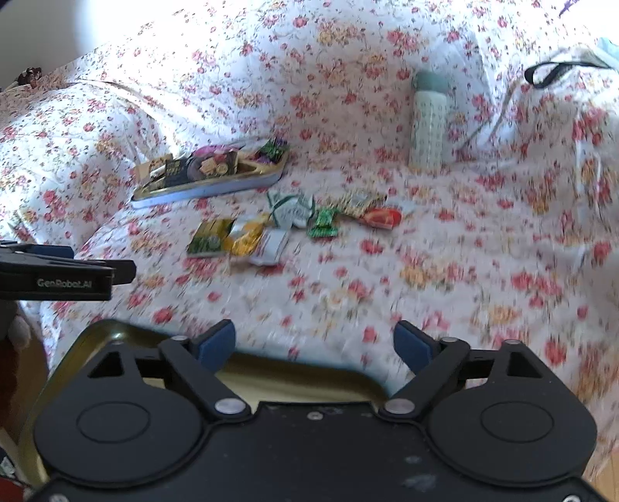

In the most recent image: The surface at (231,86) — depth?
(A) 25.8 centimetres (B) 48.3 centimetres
B
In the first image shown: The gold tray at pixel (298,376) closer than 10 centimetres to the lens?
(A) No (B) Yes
A
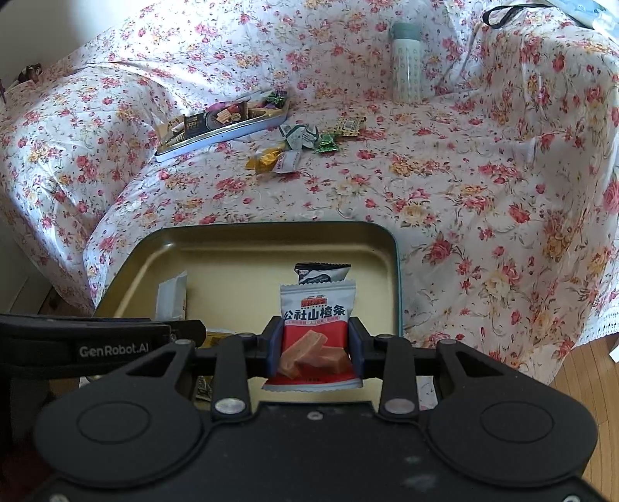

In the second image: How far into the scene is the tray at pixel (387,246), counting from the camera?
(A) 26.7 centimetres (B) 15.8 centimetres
A
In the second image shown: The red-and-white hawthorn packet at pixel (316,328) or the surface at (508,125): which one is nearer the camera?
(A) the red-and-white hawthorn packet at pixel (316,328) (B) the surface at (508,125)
A
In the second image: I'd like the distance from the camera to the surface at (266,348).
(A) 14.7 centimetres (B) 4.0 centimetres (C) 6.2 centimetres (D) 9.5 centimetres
D
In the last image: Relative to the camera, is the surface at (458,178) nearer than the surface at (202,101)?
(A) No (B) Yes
B
